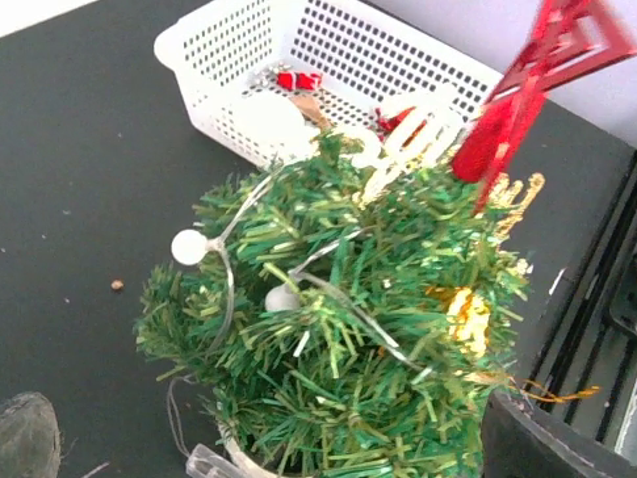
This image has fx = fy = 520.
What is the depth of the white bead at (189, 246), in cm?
22.9
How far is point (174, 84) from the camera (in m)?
0.639
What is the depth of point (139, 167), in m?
0.549
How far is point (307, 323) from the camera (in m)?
0.167
